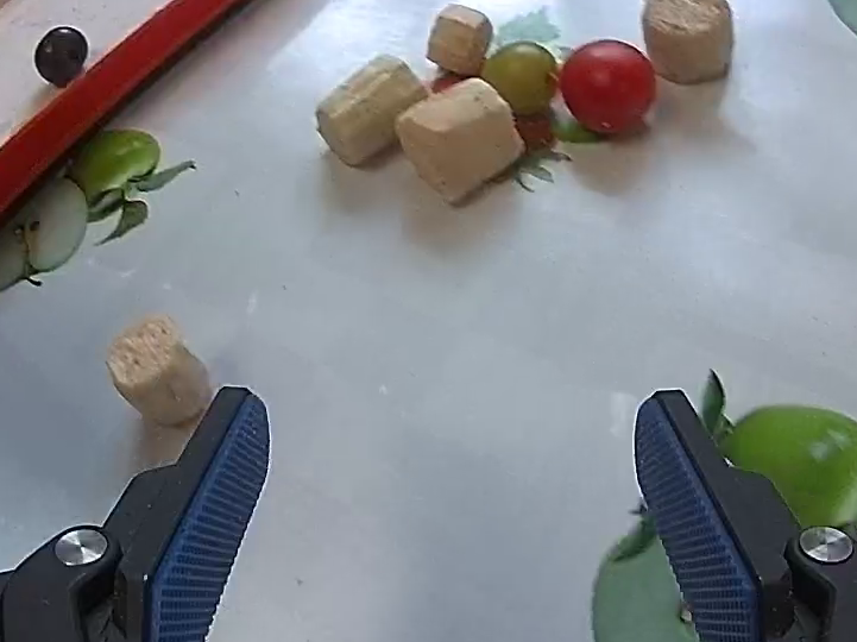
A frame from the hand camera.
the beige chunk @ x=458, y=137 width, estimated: 3.5 cm
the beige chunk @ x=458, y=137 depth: 22.1 cm
